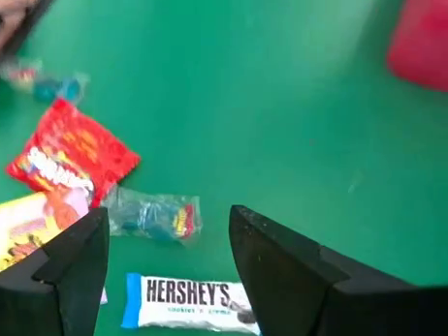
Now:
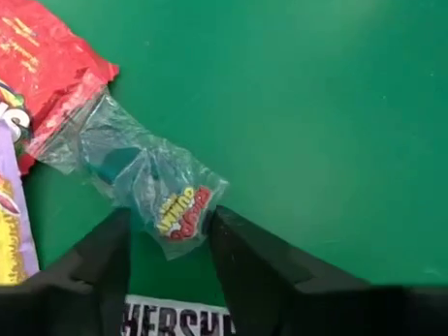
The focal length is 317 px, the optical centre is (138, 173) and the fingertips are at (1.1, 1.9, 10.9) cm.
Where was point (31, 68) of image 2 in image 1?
[93, 158]
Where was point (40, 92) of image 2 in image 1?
[98, 172]
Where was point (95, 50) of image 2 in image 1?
[126, 148]
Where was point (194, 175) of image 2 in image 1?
[180, 202]
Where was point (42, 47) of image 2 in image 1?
[98, 147]
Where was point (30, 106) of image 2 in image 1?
[93, 179]
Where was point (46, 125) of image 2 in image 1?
[101, 190]
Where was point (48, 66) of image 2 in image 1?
[101, 157]
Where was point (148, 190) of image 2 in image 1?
[163, 221]
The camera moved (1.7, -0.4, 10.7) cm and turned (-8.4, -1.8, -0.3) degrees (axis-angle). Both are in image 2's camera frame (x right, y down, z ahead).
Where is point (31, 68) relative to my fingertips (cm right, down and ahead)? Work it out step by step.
Same point in image 1: (93, 158)
Lens distortion: small
Corrected for the turn = (93, 158) rotated by (8.4, 1.8, 0.3) degrees = (103, 111)
Parallax in x = 103 - 31 = 72 px
Pixels from centre = 103 - 138 = -35 px
Depth = (focal length * move right - pixels from centre * move ahead) / parallax = (317 * 1.7 - (-35) * 10.7) / 72 = (538.9 - (-374.5)) / 72 = 913.4 / 72 = 12.7 cm
Right of the camera = (x - centre x) * depth / focal length = (31 - 138) * 12.7 / 317 = -4.3 cm
Down from the camera = (y - centre y) * depth / focal length = (68 - 173) * 12.7 / 317 = -4.2 cm
From the fingertips = (right, down, depth) - fingertips = (-4.3, -4.2, 12.7) - (1.1, 1.9, 10.9) = (-5.4, -6.1, 1.8) cm
Is that point where the fingertips would close? no
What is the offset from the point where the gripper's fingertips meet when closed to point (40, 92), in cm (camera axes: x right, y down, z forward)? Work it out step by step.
Same point in image 1: (98, 172)
Lens distortion: small
Corrected for the turn = (98, 172) rotated by (8.4, 1.8, 0.3) degrees = (108, 125)
Parallax in x = 108 - 40 = 68 px
Pixels from centre = 108 - 138 = -30 px
Depth = (focal length * move right - pixels from centre * move ahead) / parallax = (317 * 1.7 - (-30) * 10.7) / 68 = (538.9 - (-321)) / 68 = 859.9 / 68 = 12.6 cm
Right of the camera = (x - centre x) * depth / focal length = (40 - 138) * 12.6 / 317 = -3.9 cm
Down from the camera = (y - centre y) * depth / focal length = (92 - 173) * 12.6 / 317 = -3.2 cm
From the fingertips = (right, down, depth) - fingertips = (-3.9, -3.2, 12.6) - (1.1, 1.9, 10.9) = (-5.0, -5.1, 1.7) cm
Is that point where the fingertips would close? no
